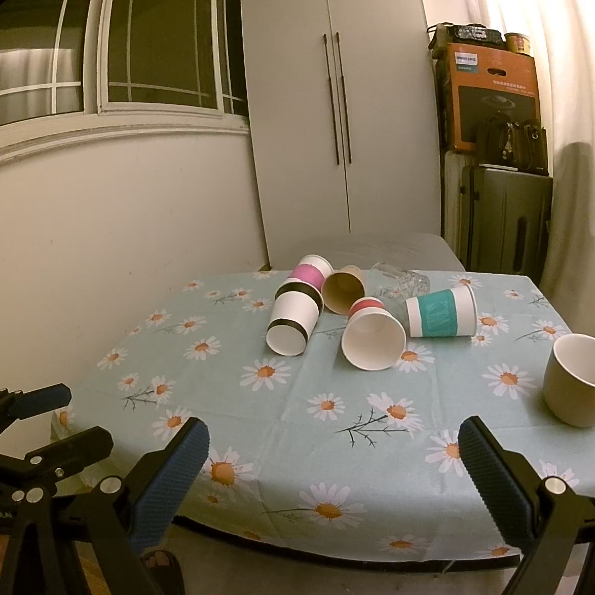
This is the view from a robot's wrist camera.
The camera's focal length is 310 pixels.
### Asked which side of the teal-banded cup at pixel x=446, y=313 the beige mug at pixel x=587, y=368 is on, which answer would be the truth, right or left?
Right

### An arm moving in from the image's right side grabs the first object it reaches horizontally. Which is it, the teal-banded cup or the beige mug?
The beige mug

